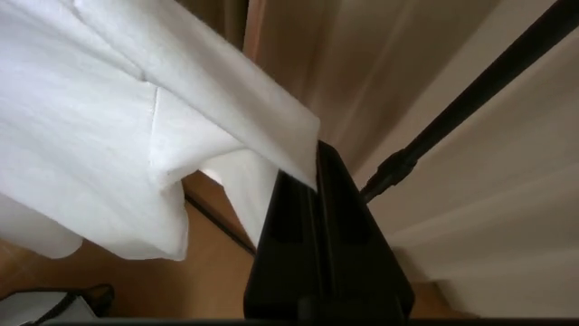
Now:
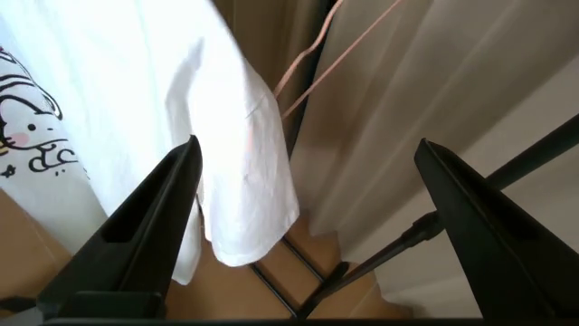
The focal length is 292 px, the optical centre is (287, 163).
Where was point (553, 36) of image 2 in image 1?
out of view
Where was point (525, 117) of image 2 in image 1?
[499, 25]
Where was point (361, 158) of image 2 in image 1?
[325, 104]
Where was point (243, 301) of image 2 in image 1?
[223, 267]
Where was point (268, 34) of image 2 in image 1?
out of view
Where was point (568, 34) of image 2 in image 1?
out of view
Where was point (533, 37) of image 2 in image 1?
out of view
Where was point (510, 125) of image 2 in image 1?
[483, 38]
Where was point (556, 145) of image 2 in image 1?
[547, 33]
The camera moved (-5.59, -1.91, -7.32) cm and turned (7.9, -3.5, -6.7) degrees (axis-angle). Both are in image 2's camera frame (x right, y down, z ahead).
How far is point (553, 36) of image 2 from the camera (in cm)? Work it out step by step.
Match in image 1: out of view, so can't triangulate
Estimated depth: about 35.4 cm
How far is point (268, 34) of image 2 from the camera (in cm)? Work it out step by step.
Match in image 1: out of view, so can't triangulate
Estimated depth: about 71.3 cm
